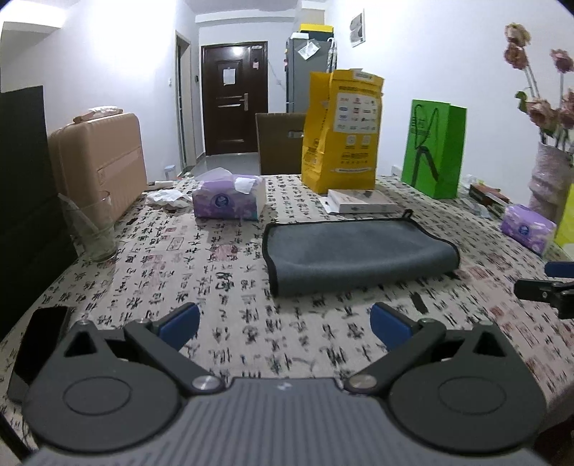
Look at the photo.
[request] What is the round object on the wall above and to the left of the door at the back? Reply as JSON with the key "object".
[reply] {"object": "clock"}
[request] Tell me the distance from the viewpoint to the spot at pixel x=175, y=24. In centimetres, please. Just the number.
[reply] 243.4
[request] Length of the straight line joining the spot near x=272, y=272 and the spot at pixel x=400, y=123? In centimetres, please. Just the number.
[reply] 162.1
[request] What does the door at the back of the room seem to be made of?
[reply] Dark wood
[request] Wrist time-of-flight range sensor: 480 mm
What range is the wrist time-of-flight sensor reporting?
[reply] The wrist time-of-flight sensor is reporting 480 mm.
[request] distance the spot at pixel x=418, y=61 and the spot at pixel x=175, y=24
In centimetres, please. Just the number.
[reply] 313.9
[request] I want to know how far the spot at pixel x=227, y=194 is from the camera. In centimetres, please. Just the number.
[reply] 49.5
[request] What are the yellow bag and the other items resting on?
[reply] They are on a table with a light cover that has a dark leaf-like pattern.
